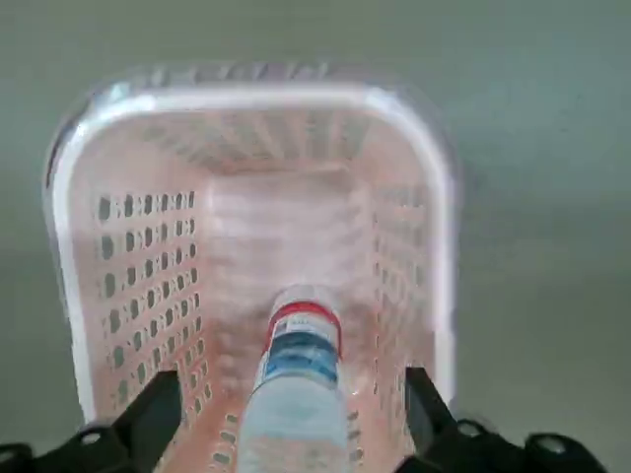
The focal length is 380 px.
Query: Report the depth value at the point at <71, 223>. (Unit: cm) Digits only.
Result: 18.3
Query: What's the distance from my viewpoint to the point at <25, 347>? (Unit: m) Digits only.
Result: 0.383
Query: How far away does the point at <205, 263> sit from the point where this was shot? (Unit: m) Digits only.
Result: 0.337
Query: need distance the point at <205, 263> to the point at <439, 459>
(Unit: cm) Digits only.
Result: 28.3
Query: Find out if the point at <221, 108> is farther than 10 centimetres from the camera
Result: Yep.
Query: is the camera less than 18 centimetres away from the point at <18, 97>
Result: Nope.
